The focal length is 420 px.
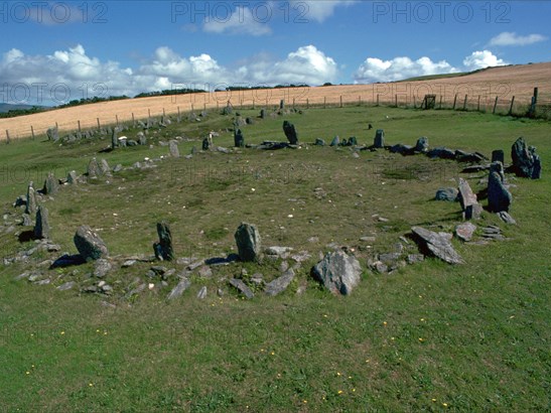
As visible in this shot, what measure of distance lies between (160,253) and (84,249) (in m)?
2.74

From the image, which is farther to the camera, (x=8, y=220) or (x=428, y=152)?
(x=428, y=152)

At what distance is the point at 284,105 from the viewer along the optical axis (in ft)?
214

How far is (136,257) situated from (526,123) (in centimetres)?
3663

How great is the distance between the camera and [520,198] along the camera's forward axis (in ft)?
62.5

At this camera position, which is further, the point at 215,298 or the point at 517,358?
the point at 215,298

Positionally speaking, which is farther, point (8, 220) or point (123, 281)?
point (8, 220)

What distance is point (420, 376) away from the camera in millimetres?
8877

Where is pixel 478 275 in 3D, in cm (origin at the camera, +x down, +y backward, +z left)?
(209, -1293, -615)

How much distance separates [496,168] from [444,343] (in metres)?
13.5

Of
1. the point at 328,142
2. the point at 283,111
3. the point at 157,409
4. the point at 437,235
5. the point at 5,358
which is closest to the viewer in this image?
the point at 157,409

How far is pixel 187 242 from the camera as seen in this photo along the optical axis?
53.8 feet

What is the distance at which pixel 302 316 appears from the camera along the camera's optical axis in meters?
11.2

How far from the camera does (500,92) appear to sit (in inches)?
2902

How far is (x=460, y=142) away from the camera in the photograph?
103 feet

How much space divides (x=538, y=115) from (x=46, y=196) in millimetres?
40912

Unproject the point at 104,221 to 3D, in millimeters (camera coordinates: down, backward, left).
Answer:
(692, -20019, 8116)

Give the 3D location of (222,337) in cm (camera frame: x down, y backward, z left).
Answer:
(324, -1044, 132)

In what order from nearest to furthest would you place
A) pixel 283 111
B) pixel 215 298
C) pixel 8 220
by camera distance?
1. pixel 215 298
2. pixel 8 220
3. pixel 283 111

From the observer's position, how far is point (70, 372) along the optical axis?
371 inches

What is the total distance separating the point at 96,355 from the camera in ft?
32.8

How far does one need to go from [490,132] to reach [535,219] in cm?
2099

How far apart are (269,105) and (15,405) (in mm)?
63970
